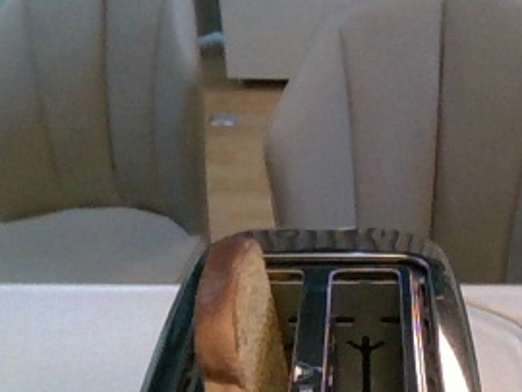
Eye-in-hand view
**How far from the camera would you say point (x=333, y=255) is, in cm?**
42.9

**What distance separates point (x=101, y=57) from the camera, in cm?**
143.7

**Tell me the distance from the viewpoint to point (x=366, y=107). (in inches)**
42.8

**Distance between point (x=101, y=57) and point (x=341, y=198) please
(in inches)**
22.5

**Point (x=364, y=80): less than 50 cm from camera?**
No

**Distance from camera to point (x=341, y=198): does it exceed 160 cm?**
No

